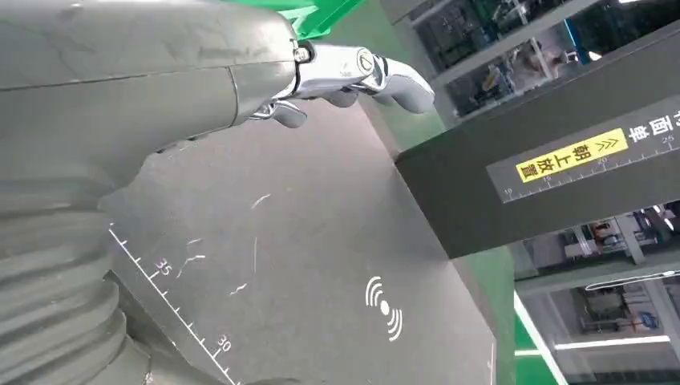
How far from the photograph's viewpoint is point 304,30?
1.211ft

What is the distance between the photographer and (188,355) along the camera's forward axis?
5.86 inches

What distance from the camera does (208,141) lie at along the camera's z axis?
199mm

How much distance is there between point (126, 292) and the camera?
0.140 metres
